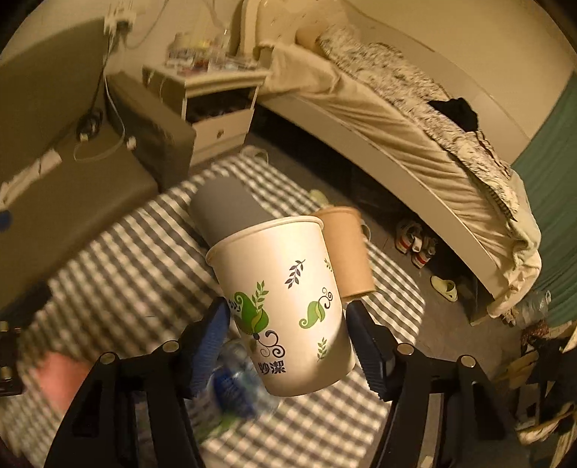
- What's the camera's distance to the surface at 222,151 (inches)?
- Approximately 43.9 inches.
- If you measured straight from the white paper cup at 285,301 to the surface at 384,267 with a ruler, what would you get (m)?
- Around 0.266 metres.
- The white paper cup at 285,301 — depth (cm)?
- Somewhere near 9.4 centimetres.
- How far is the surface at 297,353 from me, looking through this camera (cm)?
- The depth is 9.0 centimetres.
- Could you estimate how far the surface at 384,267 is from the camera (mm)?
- 317 millimetres from the camera.
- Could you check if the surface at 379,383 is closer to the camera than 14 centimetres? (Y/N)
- Y
